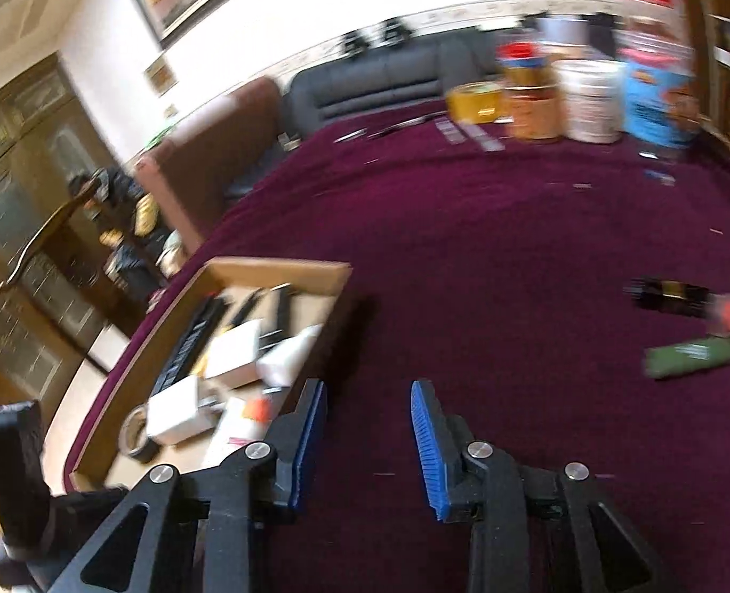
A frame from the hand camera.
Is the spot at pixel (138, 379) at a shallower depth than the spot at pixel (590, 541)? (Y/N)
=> N.
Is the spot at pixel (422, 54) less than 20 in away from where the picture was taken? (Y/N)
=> N.
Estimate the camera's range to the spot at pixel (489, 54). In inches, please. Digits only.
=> 39
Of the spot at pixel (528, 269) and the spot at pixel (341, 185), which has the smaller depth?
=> spot at pixel (528, 269)
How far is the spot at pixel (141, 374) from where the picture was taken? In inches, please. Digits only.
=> 11
